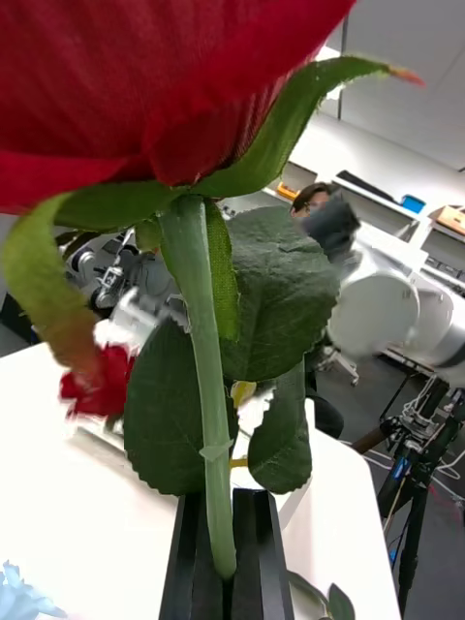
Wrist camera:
Need to know if the surface at <153, 563> is further from the camera than the surface at <26, 405>. Format: JSON
Answer:
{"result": false}
Need to know if the surface at <403, 67> is further from the camera than the surface at <91, 562>. Format: JSON
Answer:
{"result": true}
Need to know if the surface at <403, 400> is further from the camera than the surface at <370, 121>. Format: JSON
Answer:
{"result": false}
Tell me the distance between the surface at <91, 562> and the surface at <355, 377>. Answer in m. Format: JSON
Answer:
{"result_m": 3.86}
